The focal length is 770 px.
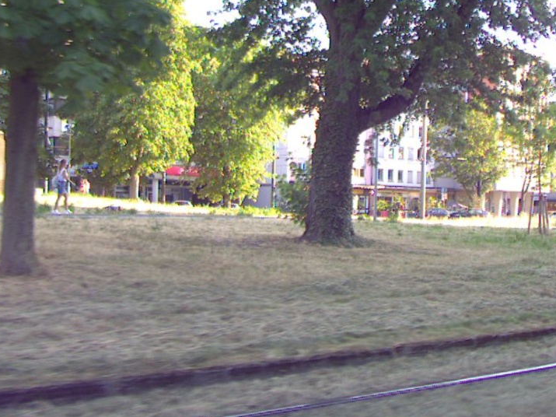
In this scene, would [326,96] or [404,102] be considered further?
[404,102]

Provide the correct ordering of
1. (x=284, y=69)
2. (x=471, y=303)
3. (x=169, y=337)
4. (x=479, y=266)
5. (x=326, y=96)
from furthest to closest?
(x=284, y=69)
(x=326, y=96)
(x=479, y=266)
(x=471, y=303)
(x=169, y=337)

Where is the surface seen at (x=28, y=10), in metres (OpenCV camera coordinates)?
(-2.63, -2.00, 8.00)

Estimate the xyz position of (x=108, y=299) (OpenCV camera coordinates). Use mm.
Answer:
(-1746, 904, 7834)

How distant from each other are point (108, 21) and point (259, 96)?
961 centimetres

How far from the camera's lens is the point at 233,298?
8236 millimetres

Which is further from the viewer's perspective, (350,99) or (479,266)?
(350,99)

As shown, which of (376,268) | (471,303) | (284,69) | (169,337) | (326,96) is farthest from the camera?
(284,69)

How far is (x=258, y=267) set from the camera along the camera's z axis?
10923 millimetres

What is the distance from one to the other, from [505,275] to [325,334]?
5.22 m

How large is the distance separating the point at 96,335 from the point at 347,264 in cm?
590

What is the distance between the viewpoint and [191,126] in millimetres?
62850

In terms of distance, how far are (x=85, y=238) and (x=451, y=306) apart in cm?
729

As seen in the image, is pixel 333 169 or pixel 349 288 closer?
pixel 349 288

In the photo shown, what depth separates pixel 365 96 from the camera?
16070 mm

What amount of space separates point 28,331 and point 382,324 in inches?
135

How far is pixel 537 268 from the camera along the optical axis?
12.6 m

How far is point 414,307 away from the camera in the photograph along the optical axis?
855 cm

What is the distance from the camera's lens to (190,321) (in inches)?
284

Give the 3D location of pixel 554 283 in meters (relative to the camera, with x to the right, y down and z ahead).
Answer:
(4.01, 1.04, 11.21)

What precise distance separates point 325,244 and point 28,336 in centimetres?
932

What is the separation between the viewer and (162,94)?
49122 mm

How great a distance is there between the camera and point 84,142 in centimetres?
5314
